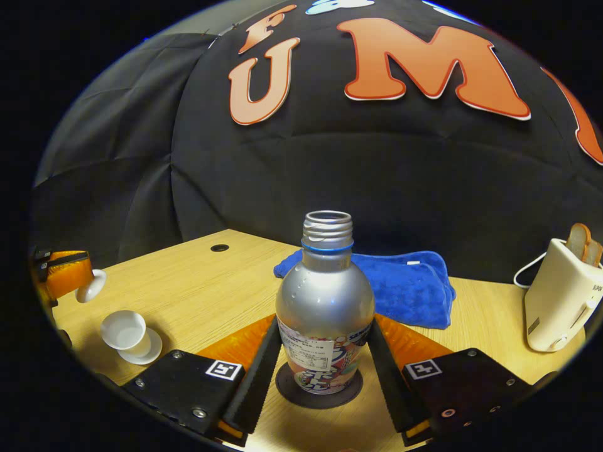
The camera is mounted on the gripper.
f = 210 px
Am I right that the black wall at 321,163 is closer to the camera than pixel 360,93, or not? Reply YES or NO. NO
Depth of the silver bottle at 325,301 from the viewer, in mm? roughly 90 millimeters
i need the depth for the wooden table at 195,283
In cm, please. roughly 35.6 centimeters
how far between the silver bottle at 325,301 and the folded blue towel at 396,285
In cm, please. roughly 27.3 centimeters
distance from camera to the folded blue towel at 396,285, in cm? roughly 30.5 centimeters
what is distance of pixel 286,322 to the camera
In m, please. roughly 0.097 meters
